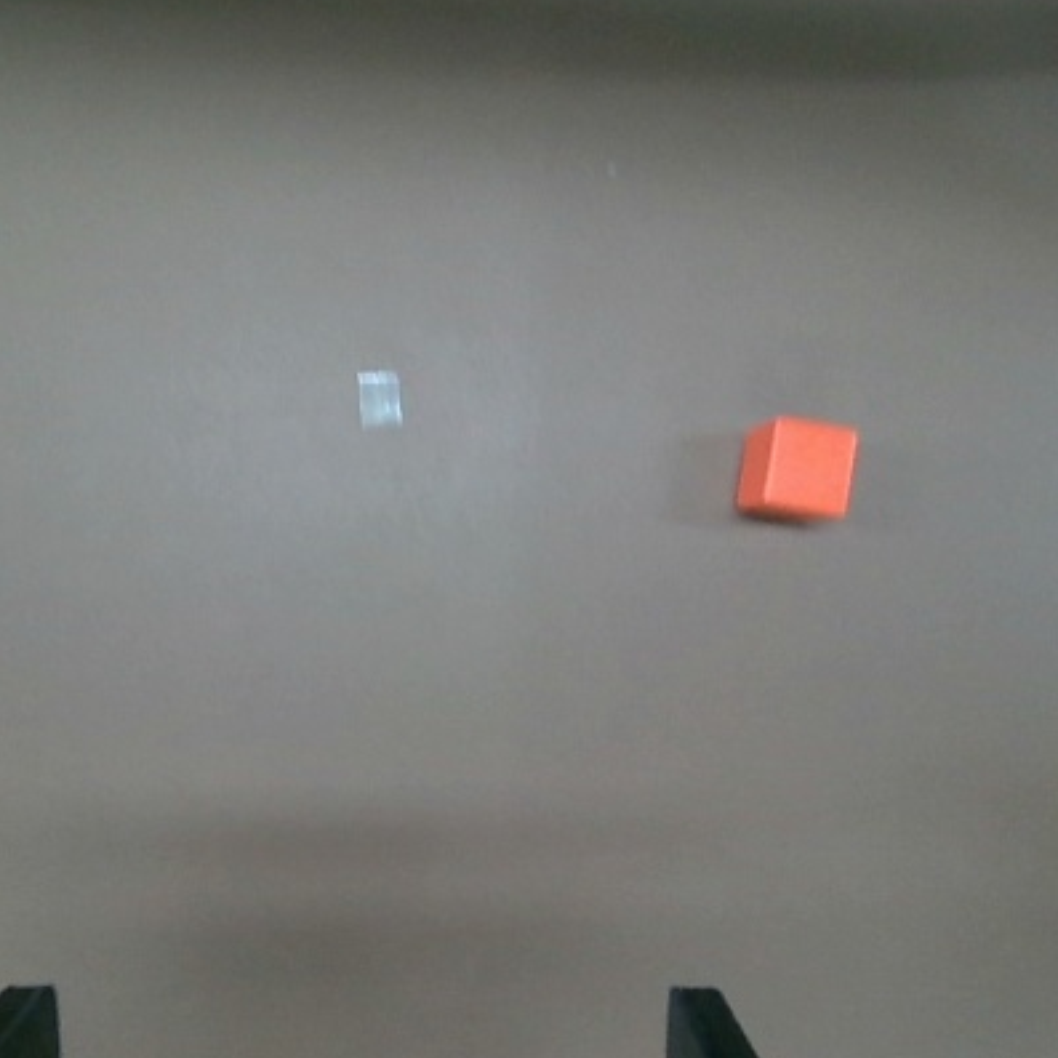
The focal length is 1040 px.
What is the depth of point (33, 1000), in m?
0.143
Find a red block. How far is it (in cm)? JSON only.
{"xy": [800, 462], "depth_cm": 57.9}
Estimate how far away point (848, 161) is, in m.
0.617
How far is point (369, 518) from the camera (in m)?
0.616
